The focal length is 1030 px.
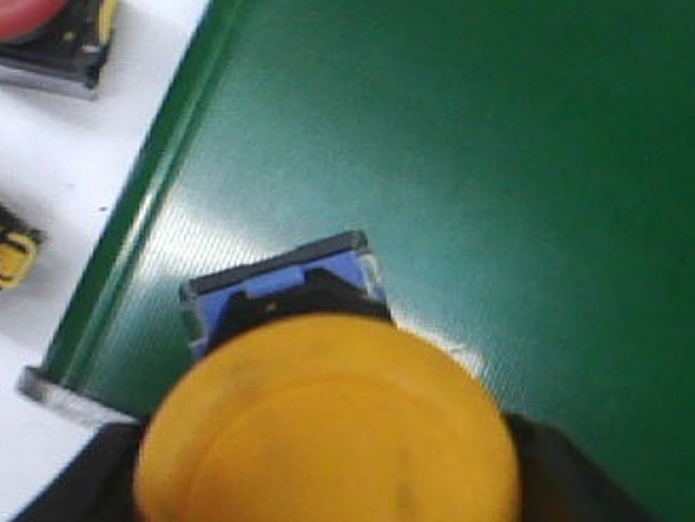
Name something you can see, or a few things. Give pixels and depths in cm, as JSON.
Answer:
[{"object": "yellow button", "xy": [328, 504], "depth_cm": 10.2}, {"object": "green belt", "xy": [643, 218], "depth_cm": 22.1}]

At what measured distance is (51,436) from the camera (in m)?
0.273

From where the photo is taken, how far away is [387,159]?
0.707 ft

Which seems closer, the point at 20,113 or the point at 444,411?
the point at 444,411

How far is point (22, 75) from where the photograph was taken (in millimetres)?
256

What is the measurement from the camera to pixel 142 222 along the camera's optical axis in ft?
0.687

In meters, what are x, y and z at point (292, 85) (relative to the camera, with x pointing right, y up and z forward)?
(-0.011, 0.036, 0.214)

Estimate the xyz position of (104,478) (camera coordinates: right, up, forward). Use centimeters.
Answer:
(-2.5, -2.2, 10.5)

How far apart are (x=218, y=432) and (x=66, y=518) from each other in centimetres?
1.6

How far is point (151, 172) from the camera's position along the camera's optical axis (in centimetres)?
21.1

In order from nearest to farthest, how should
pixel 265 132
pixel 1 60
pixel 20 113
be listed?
1. pixel 265 132
2. pixel 1 60
3. pixel 20 113

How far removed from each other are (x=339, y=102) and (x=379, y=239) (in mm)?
30

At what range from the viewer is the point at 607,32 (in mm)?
223

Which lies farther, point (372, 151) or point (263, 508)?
point (372, 151)

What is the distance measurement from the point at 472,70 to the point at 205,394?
13.3 centimetres

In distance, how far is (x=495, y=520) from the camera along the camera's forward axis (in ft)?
0.348

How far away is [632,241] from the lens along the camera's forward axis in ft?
0.725
